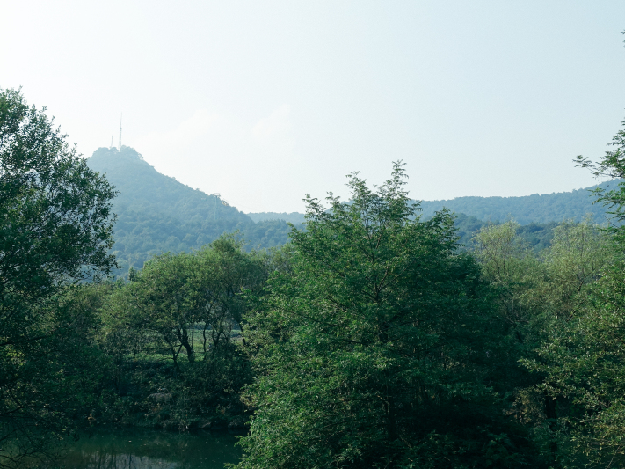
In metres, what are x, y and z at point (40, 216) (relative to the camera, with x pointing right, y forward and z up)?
(-8.02, 14.70, 0.54)

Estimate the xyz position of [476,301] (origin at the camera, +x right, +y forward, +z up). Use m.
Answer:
(7.47, 22.91, -3.06)

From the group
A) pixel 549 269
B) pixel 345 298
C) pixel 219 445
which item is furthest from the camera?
pixel 549 269

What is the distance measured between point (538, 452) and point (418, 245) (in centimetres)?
1021

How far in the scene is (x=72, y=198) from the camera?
50.0 feet

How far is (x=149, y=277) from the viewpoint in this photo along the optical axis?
1767 inches

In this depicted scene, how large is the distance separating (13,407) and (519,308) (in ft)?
102

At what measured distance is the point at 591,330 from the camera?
16608mm

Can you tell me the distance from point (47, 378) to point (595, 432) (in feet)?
55.2

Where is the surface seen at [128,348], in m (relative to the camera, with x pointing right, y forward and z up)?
(-16.13, 43.74, -10.05)

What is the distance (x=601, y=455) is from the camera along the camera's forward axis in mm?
15998

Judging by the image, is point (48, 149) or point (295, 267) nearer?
point (48, 149)

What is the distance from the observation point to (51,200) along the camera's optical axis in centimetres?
1500

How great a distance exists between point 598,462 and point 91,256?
1710 cm

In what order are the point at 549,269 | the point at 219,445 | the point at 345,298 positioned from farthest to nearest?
1. the point at 549,269
2. the point at 219,445
3. the point at 345,298

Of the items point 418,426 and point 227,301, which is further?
point 227,301

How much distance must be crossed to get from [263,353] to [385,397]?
9806 mm

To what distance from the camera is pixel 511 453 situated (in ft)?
69.9

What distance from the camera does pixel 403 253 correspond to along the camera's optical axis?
70.7ft

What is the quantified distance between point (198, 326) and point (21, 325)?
37.2m

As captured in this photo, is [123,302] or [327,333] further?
[123,302]

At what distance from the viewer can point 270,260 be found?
159ft

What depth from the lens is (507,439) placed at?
21438 mm
